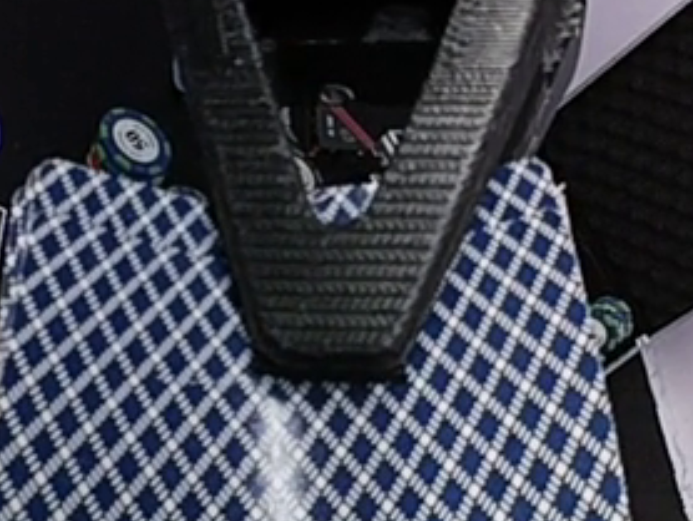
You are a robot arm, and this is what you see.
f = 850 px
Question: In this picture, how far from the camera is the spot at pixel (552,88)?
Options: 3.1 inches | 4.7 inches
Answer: 4.7 inches

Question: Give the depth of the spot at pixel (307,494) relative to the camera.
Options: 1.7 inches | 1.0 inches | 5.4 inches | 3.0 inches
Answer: 3.0 inches

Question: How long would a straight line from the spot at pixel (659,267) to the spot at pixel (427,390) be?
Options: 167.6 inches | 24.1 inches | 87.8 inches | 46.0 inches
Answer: 24.1 inches

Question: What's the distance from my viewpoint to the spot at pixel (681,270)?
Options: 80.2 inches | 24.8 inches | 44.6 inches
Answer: 24.8 inches

